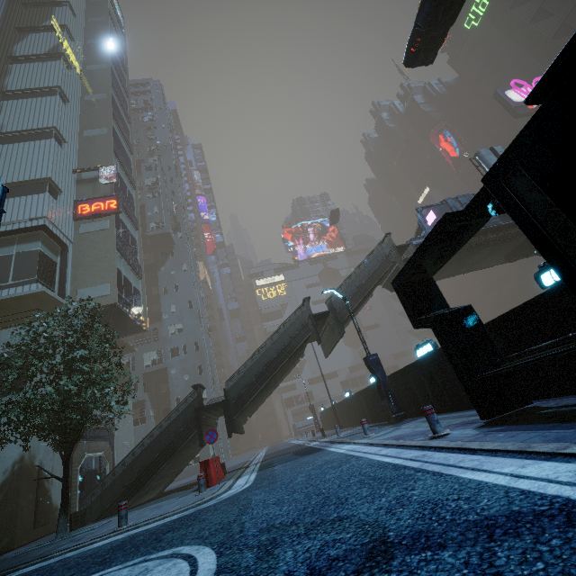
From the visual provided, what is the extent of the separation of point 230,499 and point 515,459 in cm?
597

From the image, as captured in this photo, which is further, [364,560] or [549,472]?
[549,472]

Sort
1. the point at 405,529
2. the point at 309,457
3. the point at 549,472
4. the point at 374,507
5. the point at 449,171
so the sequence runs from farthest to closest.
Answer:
the point at 449,171 > the point at 309,457 > the point at 374,507 > the point at 549,472 > the point at 405,529

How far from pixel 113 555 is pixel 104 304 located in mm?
18131

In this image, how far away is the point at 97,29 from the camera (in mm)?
37125

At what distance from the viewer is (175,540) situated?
4.56m

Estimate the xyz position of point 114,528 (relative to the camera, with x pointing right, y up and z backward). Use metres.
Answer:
(-4.70, -6.53, -7.81)

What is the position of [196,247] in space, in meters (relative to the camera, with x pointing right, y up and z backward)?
(-24.34, 10.91, -76.75)

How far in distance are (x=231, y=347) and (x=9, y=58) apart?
60131 millimetres

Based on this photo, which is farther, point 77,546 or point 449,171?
point 449,171

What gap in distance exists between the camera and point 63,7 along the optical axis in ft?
108

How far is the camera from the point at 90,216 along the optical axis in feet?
75.5

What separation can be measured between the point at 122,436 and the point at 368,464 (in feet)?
77.7

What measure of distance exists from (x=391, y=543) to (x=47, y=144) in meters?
31.2

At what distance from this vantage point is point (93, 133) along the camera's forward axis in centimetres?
2784

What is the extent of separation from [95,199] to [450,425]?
28.3m

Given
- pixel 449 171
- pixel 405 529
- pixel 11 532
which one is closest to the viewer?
pixel 405 529

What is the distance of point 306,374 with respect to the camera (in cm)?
7875

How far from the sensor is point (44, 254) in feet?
63.2

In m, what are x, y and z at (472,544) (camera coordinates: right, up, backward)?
(1.21, -1.68, -1.88)

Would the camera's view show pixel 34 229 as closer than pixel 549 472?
No

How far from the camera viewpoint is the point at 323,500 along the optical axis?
13.3 ft

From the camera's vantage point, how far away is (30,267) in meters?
18.2
